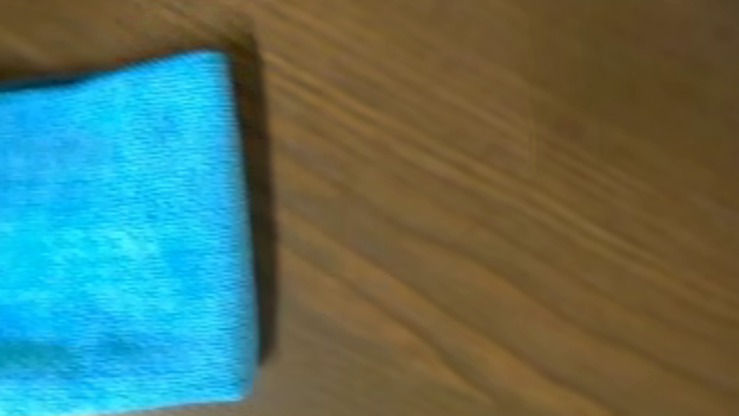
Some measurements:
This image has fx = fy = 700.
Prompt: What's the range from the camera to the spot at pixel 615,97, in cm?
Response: 31.1

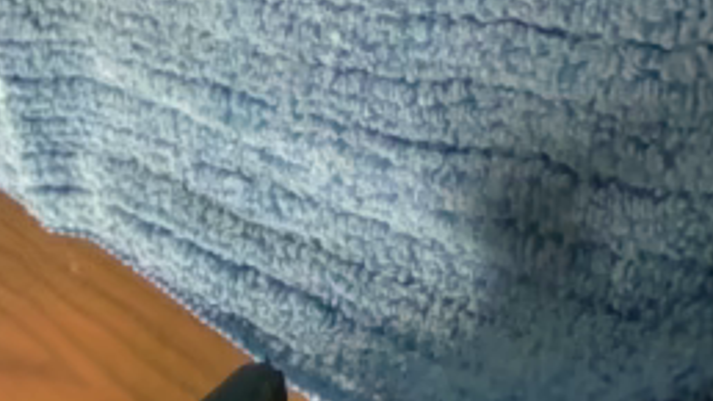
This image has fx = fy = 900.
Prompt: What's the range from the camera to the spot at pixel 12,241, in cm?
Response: 23.0

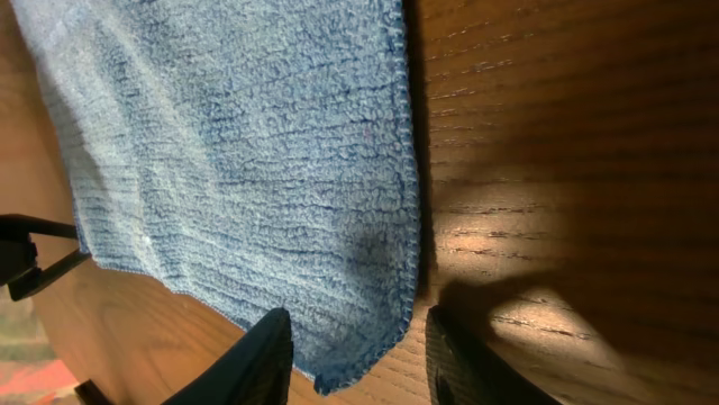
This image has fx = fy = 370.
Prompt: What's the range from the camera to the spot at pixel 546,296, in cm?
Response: 7.5

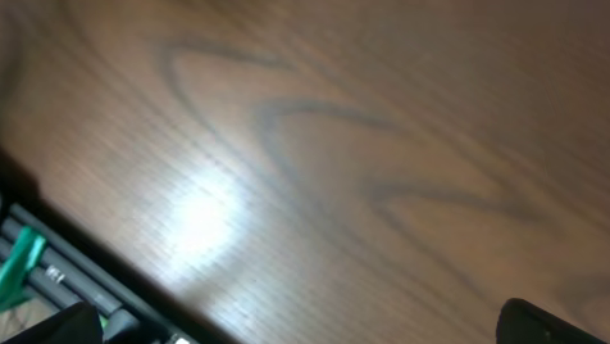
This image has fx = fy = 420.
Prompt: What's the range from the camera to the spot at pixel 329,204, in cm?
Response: 29.5

